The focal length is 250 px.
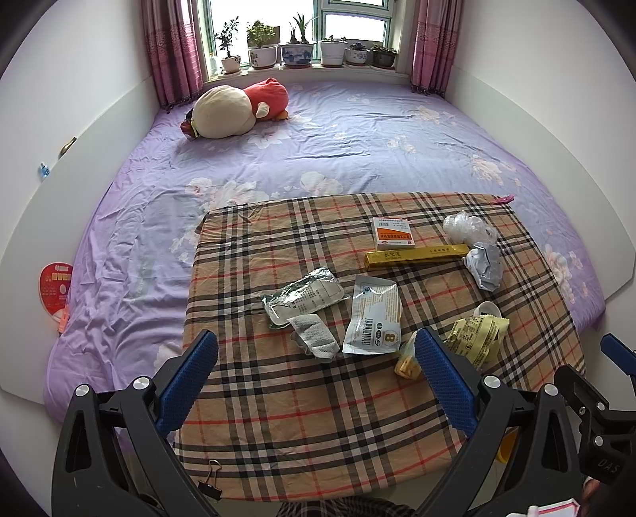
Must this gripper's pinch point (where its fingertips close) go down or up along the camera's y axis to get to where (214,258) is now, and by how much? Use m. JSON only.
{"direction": "up", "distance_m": 0.040}

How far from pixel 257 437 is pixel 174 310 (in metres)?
0.415

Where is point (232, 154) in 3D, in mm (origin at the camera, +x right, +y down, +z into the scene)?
(-345, -443, 890)

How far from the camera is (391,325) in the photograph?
22.8 centimetres

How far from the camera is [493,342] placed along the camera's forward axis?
0.607 feet

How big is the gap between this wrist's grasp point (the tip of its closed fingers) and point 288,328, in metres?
0.126

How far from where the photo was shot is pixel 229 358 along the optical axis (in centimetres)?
22.6

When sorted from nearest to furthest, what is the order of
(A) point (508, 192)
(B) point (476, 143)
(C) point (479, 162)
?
(A) point (508, 192) → (C) point (479, 162) → (B) point (476, 143)

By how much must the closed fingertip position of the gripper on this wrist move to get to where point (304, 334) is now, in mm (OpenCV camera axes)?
(-11, 33, 92)

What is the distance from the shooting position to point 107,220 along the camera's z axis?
64.2cm

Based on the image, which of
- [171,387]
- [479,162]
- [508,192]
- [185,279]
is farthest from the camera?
[479,162]

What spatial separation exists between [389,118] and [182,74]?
4.318 ft

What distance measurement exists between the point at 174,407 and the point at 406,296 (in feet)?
0.846

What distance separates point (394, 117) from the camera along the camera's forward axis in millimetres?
1153

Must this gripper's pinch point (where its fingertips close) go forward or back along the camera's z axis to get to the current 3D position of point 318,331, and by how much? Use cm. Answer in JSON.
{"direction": "forward", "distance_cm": 9.3}

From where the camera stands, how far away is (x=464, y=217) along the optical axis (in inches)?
11.70

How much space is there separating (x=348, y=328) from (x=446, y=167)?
3.115 ft

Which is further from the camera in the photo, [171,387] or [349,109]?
[349,109]

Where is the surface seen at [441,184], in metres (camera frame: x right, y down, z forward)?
(0.470, -0.293, 0.806)

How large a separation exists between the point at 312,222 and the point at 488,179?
3.217 ft

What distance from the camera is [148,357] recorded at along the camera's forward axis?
41.5 centimetres

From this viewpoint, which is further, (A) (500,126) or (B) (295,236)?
(A) (500,126)

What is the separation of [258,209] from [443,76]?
1.936 metres

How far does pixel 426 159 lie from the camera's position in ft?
2.969

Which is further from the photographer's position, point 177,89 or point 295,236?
point 177,89

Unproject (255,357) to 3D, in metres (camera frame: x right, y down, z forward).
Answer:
(-0.062, 0.096, 0.230)

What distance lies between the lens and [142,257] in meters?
0.563
